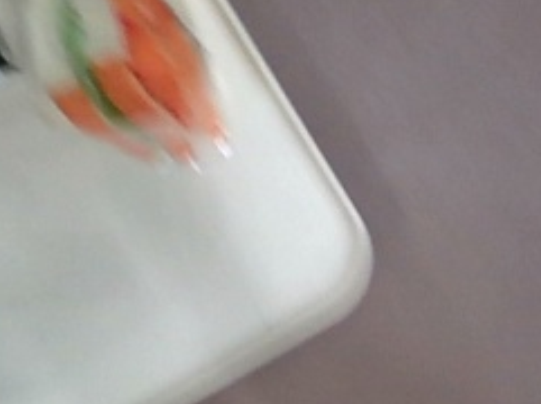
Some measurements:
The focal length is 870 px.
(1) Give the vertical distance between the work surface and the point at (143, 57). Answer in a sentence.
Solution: The point at (143, 57) is 42 mm above the work surface.
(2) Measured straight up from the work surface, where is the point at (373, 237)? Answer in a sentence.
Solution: Relative to the work surface, the height of the point at (373, 237) is 0 mm.
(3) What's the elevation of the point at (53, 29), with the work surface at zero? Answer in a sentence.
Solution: Relative to the work surface, the height of the point at (53, 29) is 27 mm.
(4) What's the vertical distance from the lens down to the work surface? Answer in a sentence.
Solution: The camera is 389 mm above the work surface.
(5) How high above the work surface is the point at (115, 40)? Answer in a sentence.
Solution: Measured up from the work surface, the point at (115, 40) is at 43 mm.
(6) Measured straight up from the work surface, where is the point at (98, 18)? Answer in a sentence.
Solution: Relative to the work surface, the height of the point at (98, 18) is 38 mm.
